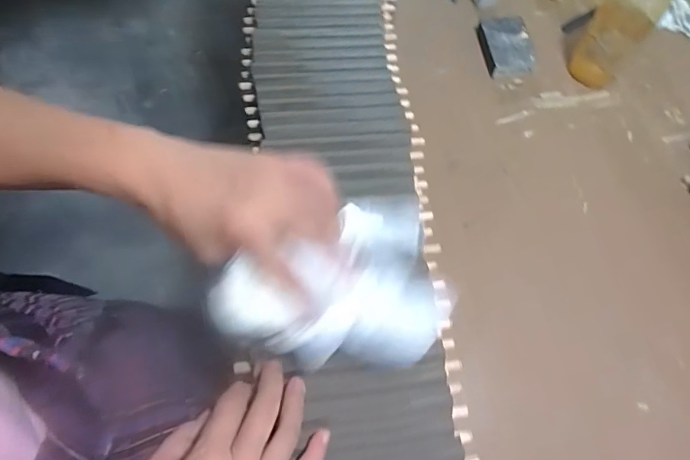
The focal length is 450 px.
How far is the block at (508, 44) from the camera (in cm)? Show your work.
Edges: (505, 16), (505, 80)
Physical size ≈ 9.5 cm
Size in pixels = 80 − 16 = 64 px
Distance from the camera = focal length × physical size ÷ size in pixels = 450 × 9.5 ÷ 64 = 66.8 cm
